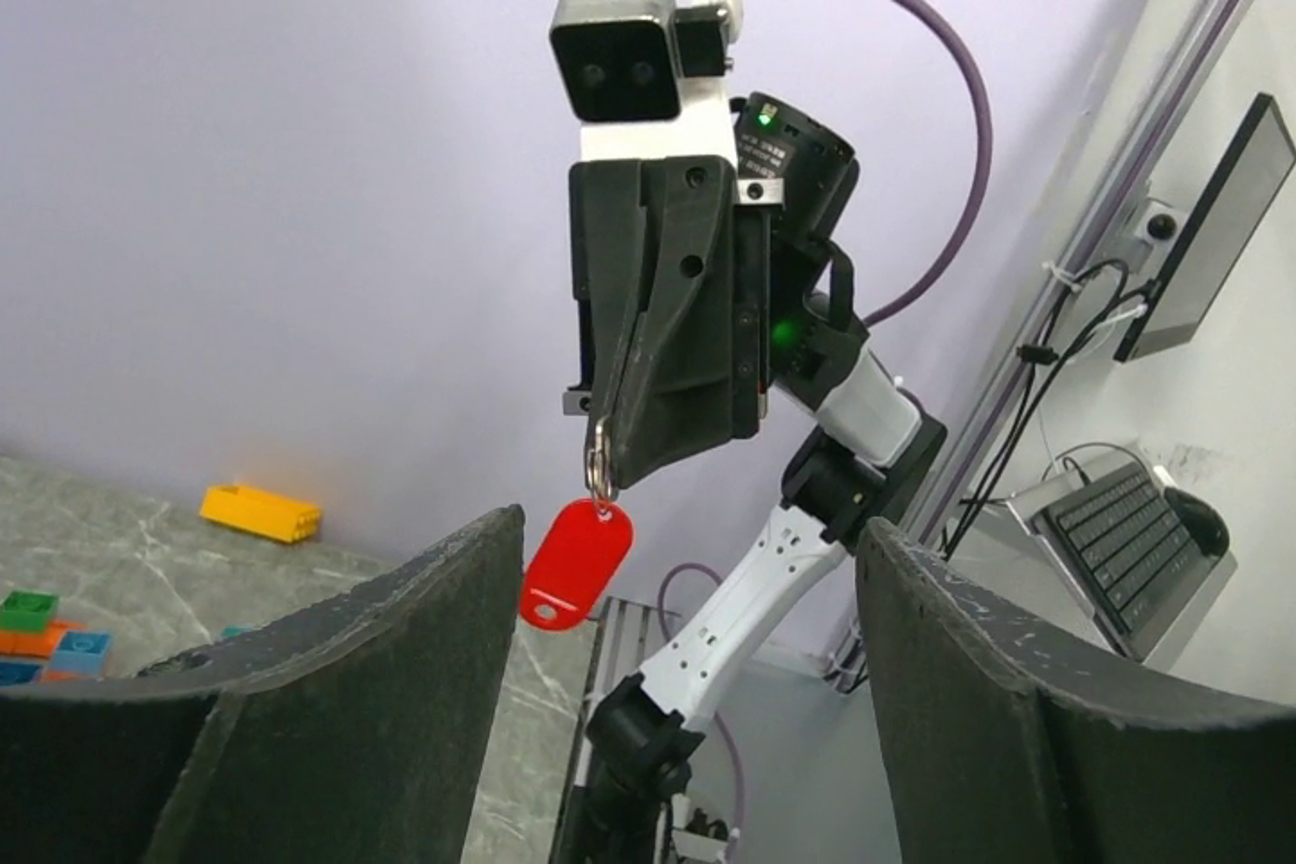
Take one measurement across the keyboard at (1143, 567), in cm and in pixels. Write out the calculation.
Real span ≈ 14.2 cm
Edge pixels: (1085, 486), (1177, 613)
Apparent span = √((1177 − 1085)² + (613 − 486)²) = 157 px
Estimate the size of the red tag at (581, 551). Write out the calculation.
Real span ≈ 3.9 cm
Edge pixels: (536, 626), (610, 504)
Apparent span = √((610 − 536)² + (626 − 504)²) = 143 px
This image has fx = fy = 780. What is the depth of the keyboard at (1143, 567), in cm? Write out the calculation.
Depth = focal length × real span ÷ apparent span = 780 × 14.2 ÷ 157 = 70.5 cm
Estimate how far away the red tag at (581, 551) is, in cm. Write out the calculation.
Depth = focal length × real span ÷ apparent span = 780 × 3.9 ÷ 143 = 21.3 cm
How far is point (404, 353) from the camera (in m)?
0.81
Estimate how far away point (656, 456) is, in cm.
24.6
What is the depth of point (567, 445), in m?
0.86
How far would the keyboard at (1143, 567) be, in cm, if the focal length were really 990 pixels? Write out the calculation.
Depth = focal length × real span ÷ apparent span = 990 × 14.2 ÷ 157 = 89.5 cm
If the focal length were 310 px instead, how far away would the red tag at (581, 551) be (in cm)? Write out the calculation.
Depth = focal length × real span ÷ apparent span = 310 × 3.9 ÷ 143 = 8.5 cm
